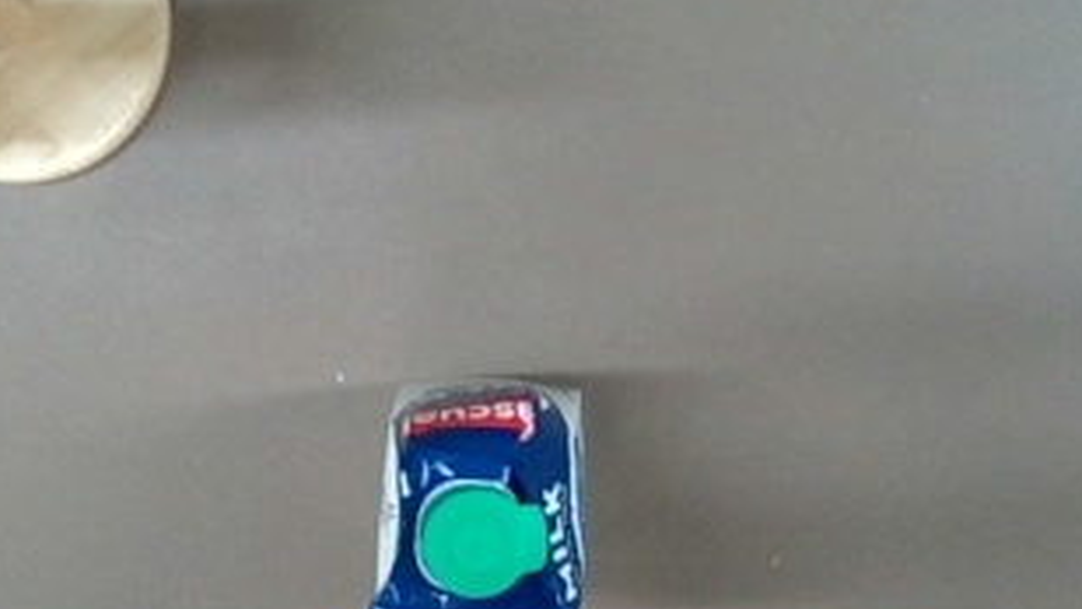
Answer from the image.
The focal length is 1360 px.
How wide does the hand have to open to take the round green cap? In reality, the round green cap is 1.4 inches wide.
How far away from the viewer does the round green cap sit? The range from the camera to the round green cap is 14.8 inches.
